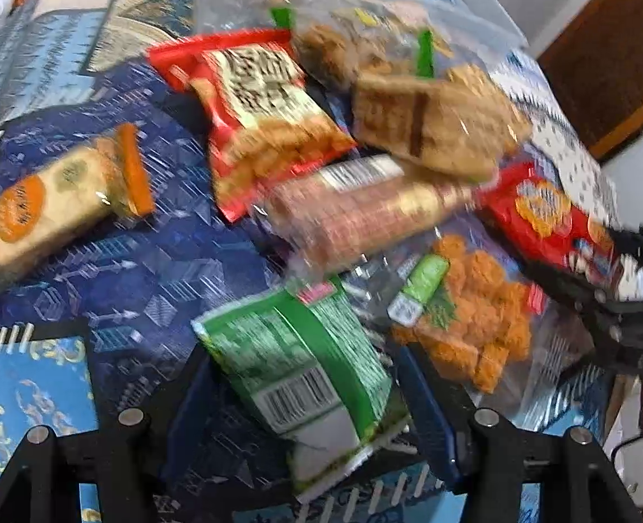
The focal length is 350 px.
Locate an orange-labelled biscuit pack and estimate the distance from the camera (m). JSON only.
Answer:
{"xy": [53, 207], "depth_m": 0.106}

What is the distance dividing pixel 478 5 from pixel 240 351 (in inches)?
14.03

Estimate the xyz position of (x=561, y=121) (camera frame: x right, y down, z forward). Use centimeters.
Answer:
(30.7, -17.7, 33.4)

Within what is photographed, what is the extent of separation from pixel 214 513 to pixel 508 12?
2.210m

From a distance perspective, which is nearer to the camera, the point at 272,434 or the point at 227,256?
the point at 272,434

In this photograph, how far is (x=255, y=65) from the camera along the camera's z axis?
15.2 cm

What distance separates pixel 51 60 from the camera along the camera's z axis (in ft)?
0.544

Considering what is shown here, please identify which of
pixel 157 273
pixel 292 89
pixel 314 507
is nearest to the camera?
pixel 314 507

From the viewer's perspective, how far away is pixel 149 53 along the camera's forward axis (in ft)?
0.443

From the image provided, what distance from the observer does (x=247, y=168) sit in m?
0.140

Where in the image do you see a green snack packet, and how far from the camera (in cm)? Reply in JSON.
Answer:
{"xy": [305, 365], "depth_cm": 10.6}

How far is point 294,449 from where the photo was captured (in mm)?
107

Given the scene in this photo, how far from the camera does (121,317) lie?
0.387 feet

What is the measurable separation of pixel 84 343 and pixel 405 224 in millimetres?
144

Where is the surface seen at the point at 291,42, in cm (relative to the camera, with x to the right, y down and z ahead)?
(-1.7, -13.1, 17.6)

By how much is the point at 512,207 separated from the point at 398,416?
14.0 cm

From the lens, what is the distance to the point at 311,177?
0.139 m

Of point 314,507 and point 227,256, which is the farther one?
point 227,256

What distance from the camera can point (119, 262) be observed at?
0.125 meters
